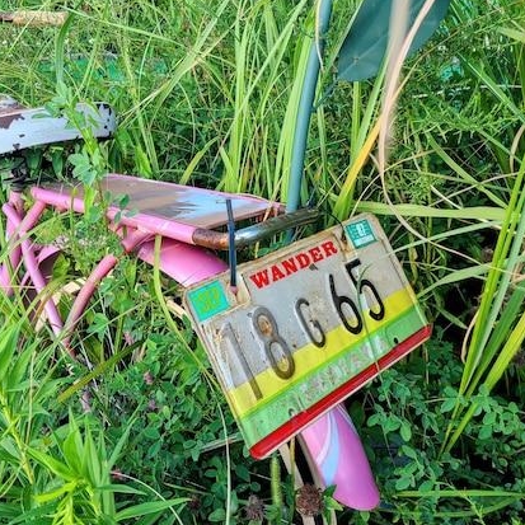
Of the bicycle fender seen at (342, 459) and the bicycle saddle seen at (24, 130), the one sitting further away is the bicycle saddle.
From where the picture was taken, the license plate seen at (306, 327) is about 96.4 cm away.
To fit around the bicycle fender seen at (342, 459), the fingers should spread 6.5 cm.
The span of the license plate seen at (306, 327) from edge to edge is 26.6 cm.
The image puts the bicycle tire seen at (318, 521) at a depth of 103.5 cm.
